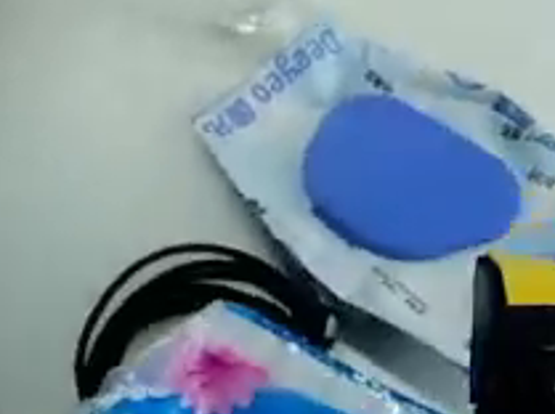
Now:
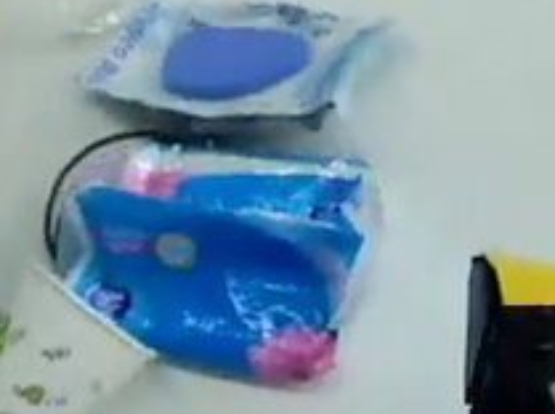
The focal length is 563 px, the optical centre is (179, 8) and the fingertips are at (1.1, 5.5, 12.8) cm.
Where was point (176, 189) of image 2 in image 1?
[247, 399]
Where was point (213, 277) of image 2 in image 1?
out of view
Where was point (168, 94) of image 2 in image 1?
[304, 206]
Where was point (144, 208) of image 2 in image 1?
out of view
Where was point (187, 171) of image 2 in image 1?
[275, 377]
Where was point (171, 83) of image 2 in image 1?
[312, 188]
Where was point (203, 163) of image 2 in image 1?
[302, 371]
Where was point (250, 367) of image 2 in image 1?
out of view
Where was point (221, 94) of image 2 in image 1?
[372, 243]
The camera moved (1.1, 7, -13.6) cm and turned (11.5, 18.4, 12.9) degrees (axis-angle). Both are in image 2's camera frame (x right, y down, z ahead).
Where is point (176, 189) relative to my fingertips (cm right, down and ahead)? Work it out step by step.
Match in image 1: (247, 399)
Lens distortion: too large to triangulate
Depth ≈ 26.7 cm
Right of the camera ≈ -0.2 cm
Down from the camera ≈ 9.0 cm
Offset = (right, down, depth) - fingertips = (-0.2, 9.0, 26.7) - (1.1, 5.5, 12.8) = (-1.3, 3.5, 13.9) cm
Would the fingertips close on that exact spot? no
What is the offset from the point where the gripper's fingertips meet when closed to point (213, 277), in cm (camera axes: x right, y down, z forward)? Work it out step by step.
Match in image 1: out of view, so can't triangulate
Depth ≈ 22.7 cm
Right of the camera ≈ 1.5 cm
Down from the camera ≈ 11.9 cm
Offset = (right, down, depth) - fingertips = (1.5, 11.9, 22.7) - (1.1, 5.5, 12.8) = (0.4, 6.4, 9.9) cm
Would the fingertips close on that exact spot? no
